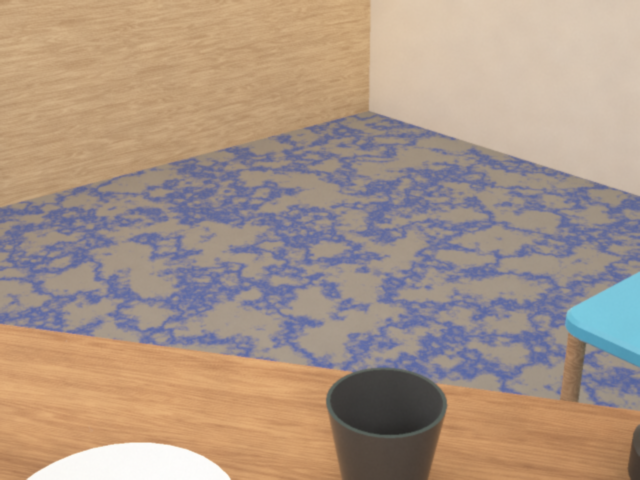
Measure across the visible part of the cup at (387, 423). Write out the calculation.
Real span ≈ 7.7 cm
Endpoints: (330, 423), (442, 423)
Apparent span = 442 − 330 = 112 px
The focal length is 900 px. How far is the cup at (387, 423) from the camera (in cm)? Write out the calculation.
Depth = focal length × real span / apparent span = 900 × 7.7 / 112 = 61.9 cm
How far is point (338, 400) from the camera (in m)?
0.658
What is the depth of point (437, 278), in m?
2.474
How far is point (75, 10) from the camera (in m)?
2.920
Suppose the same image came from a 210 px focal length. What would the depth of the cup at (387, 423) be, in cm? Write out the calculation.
Depth = focal length × real span / apparent span = 210 × 7.7 / 112 = 14.4 cm
